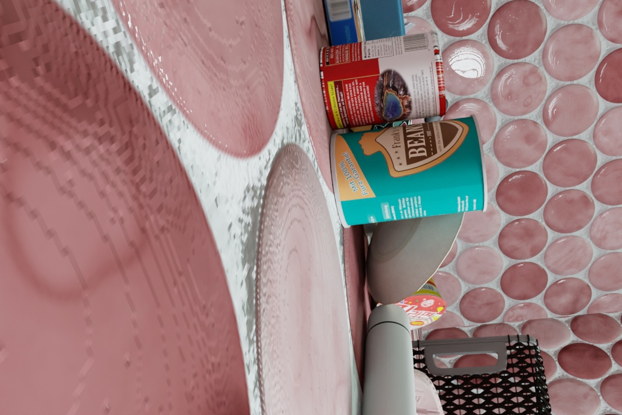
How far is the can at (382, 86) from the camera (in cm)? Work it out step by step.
Edges: (321, 90), (443, 73)
Actual size ≈ 12.6 cm
Size in the image = sqrt((443 - 321)^2 + (90 - 73)^2) = 123 px
Focal length ≈ 550 px
Distance = focal length * actual size / size in the image = 550 * 12.6 / 123 = 56.3 cm
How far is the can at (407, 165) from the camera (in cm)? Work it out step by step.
Edges: (332, 180), (482, 162)
Actual size ≈ 15.5 cm
Size in the image = sqrt((482 - 332)^2 + (180 - 162)^2) = 151 px
Distance = focal length * actual size / size in the image = 550 * 15.5 / 151 = 56.5 cm
